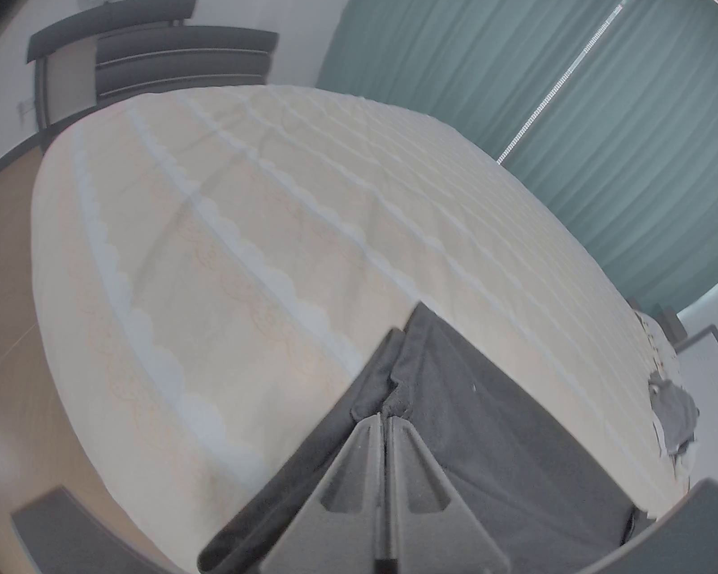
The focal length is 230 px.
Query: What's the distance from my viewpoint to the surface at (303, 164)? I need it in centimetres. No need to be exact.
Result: 23 centimetres
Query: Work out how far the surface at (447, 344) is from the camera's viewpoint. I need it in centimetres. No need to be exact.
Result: 15 centimetres
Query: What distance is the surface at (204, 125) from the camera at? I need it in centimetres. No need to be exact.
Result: 21 centimetres
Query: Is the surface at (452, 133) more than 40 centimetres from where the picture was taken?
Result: yes
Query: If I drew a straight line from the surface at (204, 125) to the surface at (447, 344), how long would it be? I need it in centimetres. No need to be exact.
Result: 33 centimetres
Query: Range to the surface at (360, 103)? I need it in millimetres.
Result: 502 millimetres
